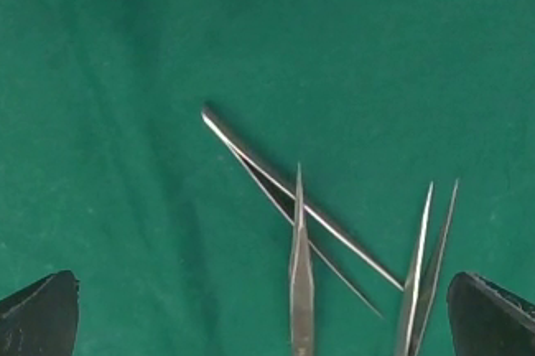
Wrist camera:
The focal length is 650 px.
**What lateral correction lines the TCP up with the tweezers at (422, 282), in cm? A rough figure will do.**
right: 7 cm

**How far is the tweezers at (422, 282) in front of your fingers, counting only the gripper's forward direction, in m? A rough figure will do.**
0.08 m

